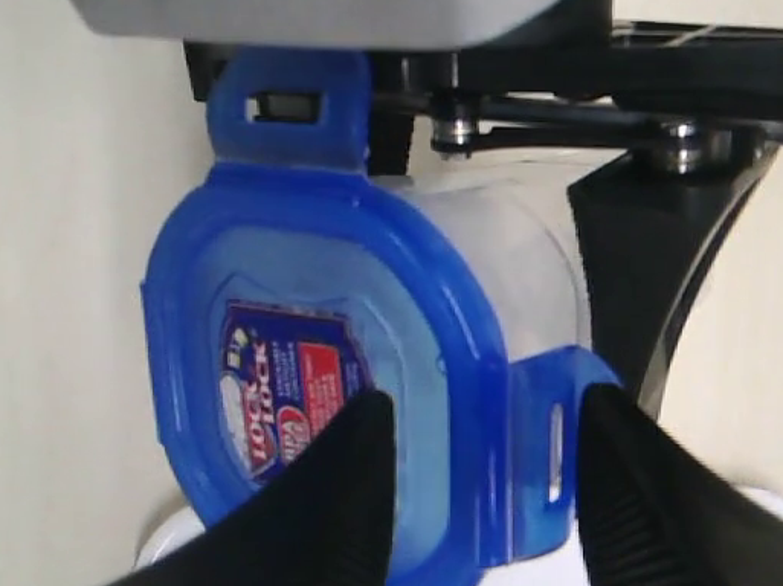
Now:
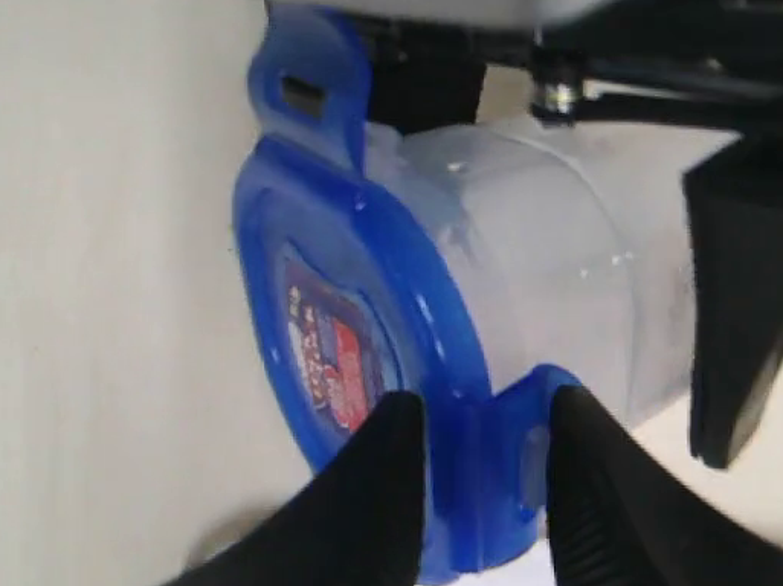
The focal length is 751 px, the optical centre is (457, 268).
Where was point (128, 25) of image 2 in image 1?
[69, 38]
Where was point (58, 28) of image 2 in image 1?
[4, 42]
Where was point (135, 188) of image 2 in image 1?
[80, 184]
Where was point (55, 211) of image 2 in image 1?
[6, 207]
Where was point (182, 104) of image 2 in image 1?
[121, 108]
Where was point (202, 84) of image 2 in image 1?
[138, 90]
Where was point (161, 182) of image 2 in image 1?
[104, 178]
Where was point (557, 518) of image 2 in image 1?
on the gripper
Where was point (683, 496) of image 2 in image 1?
on the gripper
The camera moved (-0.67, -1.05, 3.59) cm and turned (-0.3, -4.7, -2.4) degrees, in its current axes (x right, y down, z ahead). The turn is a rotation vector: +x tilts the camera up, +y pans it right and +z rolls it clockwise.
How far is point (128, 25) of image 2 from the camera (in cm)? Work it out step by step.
In image 1: (69, 38)
Lens distortion: small
Without the rotation = (69, 38) rotated by (0.3, 4.7, 2.4) degrees = (153, 28)
Disparity in x = 153 - 128 = 25 px
Pixels from centre = 153 - 457 = -304 px
Depth = (focal length * move right - pixels from centre * move ahead) / disparity = (751 * (-0.67) - (-304) * 3.59) / 25 = (-503.17 - (-1091.36)) / 25 = 588.19 / 25 = 23.5 cm
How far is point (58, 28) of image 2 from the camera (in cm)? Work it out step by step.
In image 1: (4, 42)
Lens distortion: small
Without the rotation = (4, 42) rotated by (0.3, 4.7, 2.4) degrees = (93, 31)
Disparity in x = 93 - 58 = 35 px
Pixels from centre = 93 - 457 = -364 px
Depth = (focal length * move right - pixels from centre * move ahead) / disparity = (751 * (-0.67) - (-364) * 3.59) / 35 = (-503.17 - (-1306.76)) / 35 = 803.59 / 35 = 23.0 cm
